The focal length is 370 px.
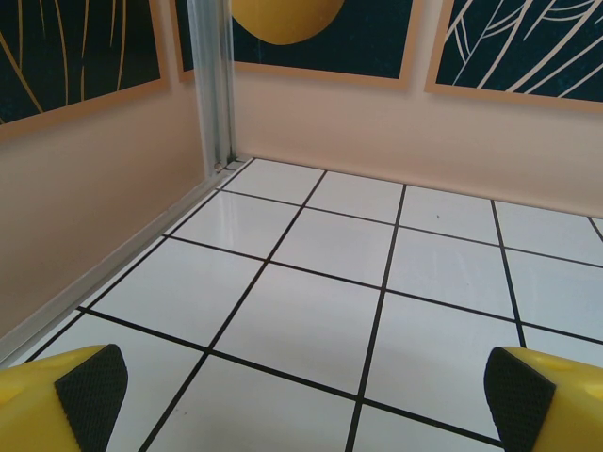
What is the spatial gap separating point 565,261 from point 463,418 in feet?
0.692

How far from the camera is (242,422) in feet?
0.660

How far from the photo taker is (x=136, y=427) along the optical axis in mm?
196

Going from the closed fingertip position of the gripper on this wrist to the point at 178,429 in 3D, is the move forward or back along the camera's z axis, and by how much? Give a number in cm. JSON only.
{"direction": "forward", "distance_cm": 10.2}

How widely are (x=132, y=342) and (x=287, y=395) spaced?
108mm

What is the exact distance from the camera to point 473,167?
0.454m

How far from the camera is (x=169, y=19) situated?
40.4 centimetres

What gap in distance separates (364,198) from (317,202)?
54mm

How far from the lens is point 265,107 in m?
0.505

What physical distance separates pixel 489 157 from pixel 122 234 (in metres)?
0.423

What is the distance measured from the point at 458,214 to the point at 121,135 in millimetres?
356

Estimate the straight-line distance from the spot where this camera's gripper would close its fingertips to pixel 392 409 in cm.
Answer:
14.5

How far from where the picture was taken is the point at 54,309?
0.263 m

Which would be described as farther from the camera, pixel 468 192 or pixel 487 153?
pixel 468 192

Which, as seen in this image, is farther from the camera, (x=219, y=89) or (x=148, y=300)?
(x=219, y=89)

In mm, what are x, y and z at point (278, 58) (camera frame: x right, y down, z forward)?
(-27, -213, 467)

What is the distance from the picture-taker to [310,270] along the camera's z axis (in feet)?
1.022

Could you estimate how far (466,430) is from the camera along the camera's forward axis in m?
0.202

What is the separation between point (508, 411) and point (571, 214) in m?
0.412

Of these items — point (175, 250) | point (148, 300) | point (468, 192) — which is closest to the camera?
point (148, 300)

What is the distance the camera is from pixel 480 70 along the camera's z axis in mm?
403

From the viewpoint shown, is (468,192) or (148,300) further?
(468,192)

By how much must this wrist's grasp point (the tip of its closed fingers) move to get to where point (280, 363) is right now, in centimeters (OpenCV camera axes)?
(-1.4, 5.1, 14.0)

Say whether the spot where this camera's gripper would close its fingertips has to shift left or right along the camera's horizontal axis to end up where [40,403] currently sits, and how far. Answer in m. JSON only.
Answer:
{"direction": "left", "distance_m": 0.048}

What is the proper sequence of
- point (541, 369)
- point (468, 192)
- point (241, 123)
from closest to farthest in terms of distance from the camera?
1. point (541, 369)
2. point (468, 192)
3. point (241, 123)

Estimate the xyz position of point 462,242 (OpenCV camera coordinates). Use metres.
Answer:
(0.155, 0.014, 0.353)

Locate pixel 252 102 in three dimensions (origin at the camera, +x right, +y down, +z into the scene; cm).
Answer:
(-6.5, -17.2, 50.7)
